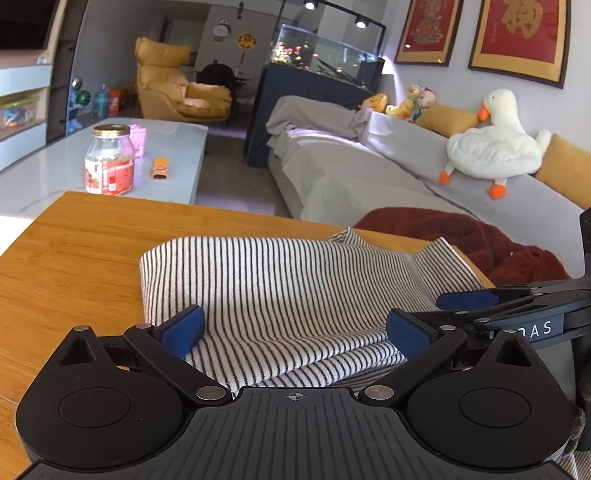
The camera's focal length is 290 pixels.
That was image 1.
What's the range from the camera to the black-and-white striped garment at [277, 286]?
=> Roughly 17.0 centimeters.
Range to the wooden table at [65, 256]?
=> Roughly 18.4 centimeters.
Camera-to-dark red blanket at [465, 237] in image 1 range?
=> Roughly 53.9 centimeters.
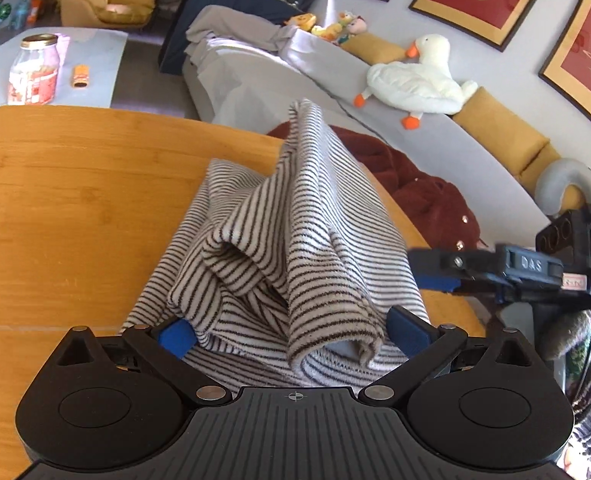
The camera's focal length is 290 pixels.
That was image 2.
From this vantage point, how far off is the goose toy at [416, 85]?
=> Roughly 102.2 centimeters.
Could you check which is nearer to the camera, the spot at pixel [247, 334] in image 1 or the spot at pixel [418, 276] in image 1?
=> The spot at pixel [247, 334] in image 1.
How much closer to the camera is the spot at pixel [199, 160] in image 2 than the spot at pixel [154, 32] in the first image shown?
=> 360.3 centimeters.
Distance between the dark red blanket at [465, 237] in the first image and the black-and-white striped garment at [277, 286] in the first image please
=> Roughly 52.6 centimeters.
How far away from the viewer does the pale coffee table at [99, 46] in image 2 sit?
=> Roughly 67.6 centimeters.
